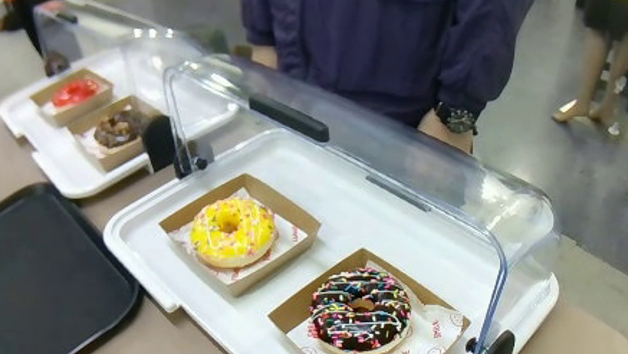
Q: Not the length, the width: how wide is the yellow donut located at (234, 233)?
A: 9.5 cm
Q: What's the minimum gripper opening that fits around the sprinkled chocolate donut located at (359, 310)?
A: 9.1 cm
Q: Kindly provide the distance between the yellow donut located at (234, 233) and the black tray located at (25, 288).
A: 27.6 cm
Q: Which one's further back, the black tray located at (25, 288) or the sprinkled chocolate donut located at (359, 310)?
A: the black tray
